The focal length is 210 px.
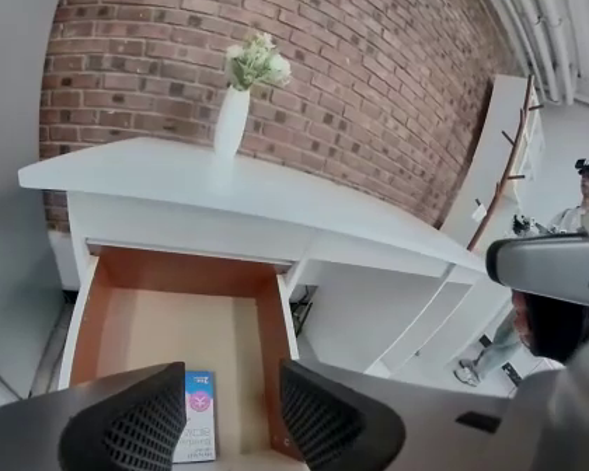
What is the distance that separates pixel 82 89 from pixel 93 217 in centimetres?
64.7

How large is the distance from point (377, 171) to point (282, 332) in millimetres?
971

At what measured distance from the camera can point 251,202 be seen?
0.632 ft

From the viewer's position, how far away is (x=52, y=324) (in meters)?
0.44

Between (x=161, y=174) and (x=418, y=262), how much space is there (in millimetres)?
513

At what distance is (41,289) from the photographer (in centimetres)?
39.6

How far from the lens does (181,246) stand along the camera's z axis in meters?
0.23

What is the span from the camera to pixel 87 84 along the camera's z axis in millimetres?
387

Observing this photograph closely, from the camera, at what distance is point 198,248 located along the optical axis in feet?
0.79

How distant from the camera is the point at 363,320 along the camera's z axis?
816 mm

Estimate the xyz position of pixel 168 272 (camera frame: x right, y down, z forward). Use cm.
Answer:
(-18.6, 5.4, 27.6)

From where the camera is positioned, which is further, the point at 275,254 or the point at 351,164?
the point at 351,164

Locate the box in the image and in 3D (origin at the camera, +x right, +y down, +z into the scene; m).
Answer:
(198, 412), at (-0.121, 0.251, 0.215)

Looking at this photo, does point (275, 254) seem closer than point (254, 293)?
Yes

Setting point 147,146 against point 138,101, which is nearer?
point 147,146

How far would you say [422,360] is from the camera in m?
1.17

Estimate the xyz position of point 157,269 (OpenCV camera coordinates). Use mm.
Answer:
(-198, 48, 264)

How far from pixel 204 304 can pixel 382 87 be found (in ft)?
3.51
